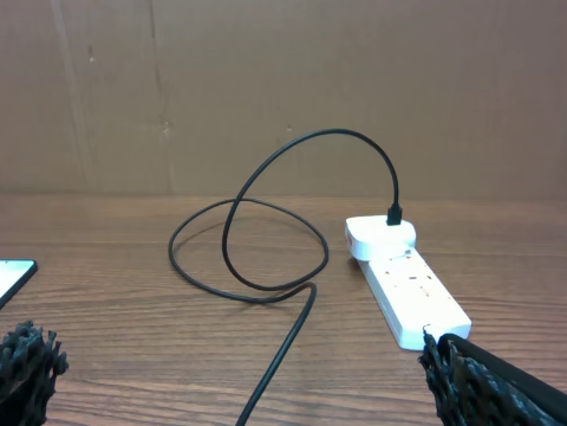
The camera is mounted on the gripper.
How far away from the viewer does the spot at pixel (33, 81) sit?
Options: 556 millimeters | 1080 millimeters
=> 556 millimeters
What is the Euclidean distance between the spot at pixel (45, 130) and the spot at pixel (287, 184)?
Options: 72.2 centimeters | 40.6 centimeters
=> 40.6 centimeters
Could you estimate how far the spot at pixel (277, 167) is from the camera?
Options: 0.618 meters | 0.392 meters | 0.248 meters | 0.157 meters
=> 0.618 meters
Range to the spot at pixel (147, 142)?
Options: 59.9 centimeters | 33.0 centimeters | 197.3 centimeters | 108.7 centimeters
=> 59.9 centimeters
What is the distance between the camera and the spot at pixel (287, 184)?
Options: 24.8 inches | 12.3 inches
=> 24.8 inches
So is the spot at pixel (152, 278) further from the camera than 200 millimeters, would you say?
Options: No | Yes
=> Yes
